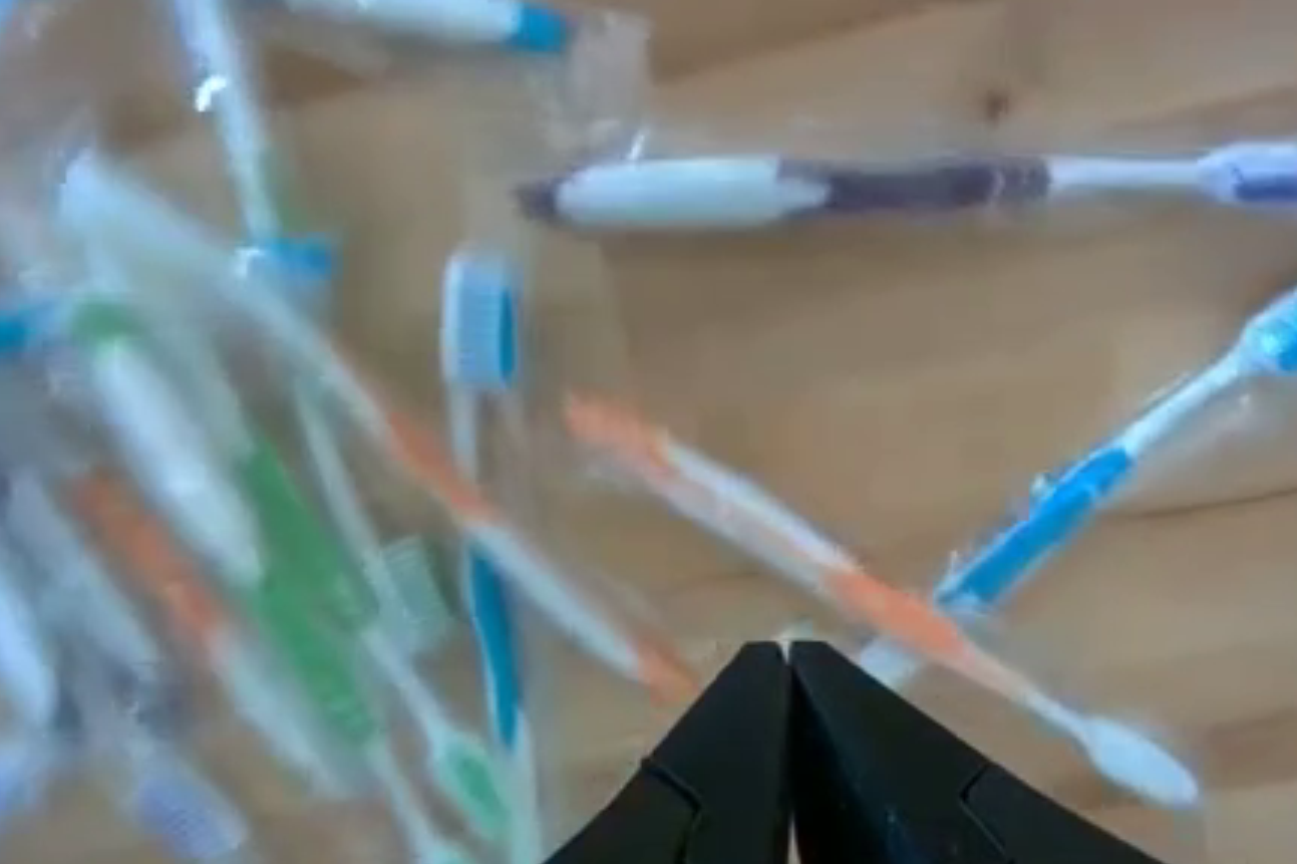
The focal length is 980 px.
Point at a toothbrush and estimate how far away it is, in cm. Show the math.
Position in the image: (705, 492)
Endpoints: (567, 407), (1200, 797)
Size in the image = √((1200 - 567)² + (797 - 407)²) = 743 px
Physical size ≈ 20.1 cm
Depth = focal length · physical size / size in the image = 980 · 20.1 / 743 = 26.5 cm
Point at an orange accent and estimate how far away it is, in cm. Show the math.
Position in the image: (136, 537)
Endpoints: (86, 475), (212, 633)
Size in the image = √((212 - 86)² + (633 - 475)²) = 202 px
Physical size ≈ 4.8 cm
Depth = focal length · physical size / size in the image = 980 · 4.8 / 202 = 23.3 cm
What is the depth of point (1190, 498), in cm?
24.2
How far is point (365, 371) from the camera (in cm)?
23.8
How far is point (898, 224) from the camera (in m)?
0.225
